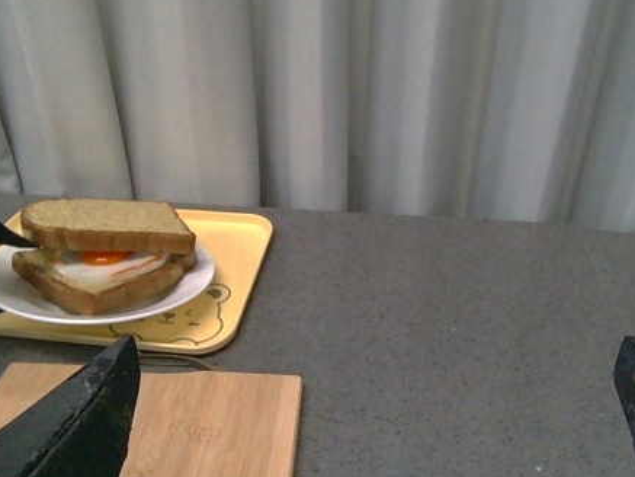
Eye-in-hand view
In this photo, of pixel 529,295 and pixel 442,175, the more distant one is pixel 442,175.
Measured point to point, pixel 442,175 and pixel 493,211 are 8.3 centimeters apart.
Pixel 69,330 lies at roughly 52.9 centimeters from the camera.
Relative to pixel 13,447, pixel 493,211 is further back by 66.3 centimeters.
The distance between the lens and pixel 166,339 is 51.6 centimeters.
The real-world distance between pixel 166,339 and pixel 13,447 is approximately 45.8 centimeters.
